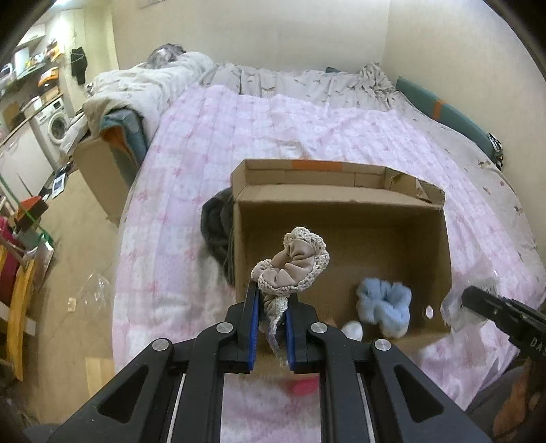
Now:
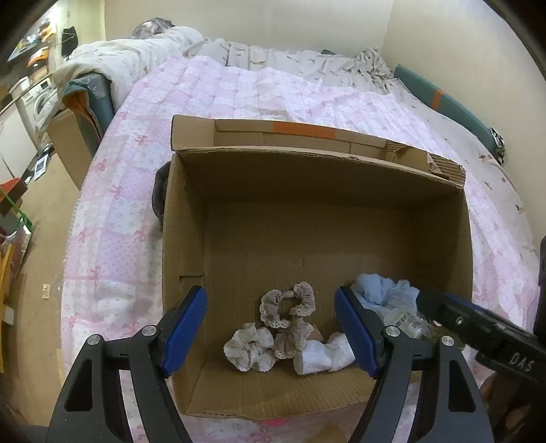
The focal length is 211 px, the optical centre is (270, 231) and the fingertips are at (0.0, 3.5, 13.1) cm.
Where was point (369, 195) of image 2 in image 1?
[368, 221]
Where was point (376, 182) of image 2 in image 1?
[371, 213]
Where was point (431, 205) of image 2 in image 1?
[419, 222]
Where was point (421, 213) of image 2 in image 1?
[412, 229]
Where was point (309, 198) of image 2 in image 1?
[324, 224]
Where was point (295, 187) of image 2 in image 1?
[314, 219]
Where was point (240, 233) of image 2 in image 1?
[273, 253]
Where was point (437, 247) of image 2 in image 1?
[424, 255]
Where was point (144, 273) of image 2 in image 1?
[196, 285]
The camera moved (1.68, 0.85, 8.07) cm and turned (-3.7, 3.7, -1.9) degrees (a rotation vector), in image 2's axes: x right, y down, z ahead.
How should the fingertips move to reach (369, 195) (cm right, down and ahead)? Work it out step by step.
Match in image 1: (368, 221)
Lens distortion: too large to triangulate
Estimated depth ≈ 19.9 cm
Right of the camera ≈ 10.2 cm
Down from the camera ≈ -3.7 cm
From the fingertips = (right, down, depth) − fingertips = (10.2, -3.7, 19.9) − (0.0, 3.5, 13.1) = (10.2, -7.2, 6.8) cm
Is that point where the fingertips would close? no
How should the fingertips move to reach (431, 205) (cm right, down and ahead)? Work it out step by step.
Match in image 1: (419, 222)
Lens distortion: too large to triangulate
Estimated depth ≈ 20.5 cm
Right of the camera ≈ 20.0 cm
Down from the camera ≈ -3.3 cm
From the fingertips = (right, down, depth) − fingertips = (20.0, -3.3, 20.5) − (0.0, 3.5, 13.1) = (20.0, -6.8, 7.4) cm
Is that point where the fingertips would close? no
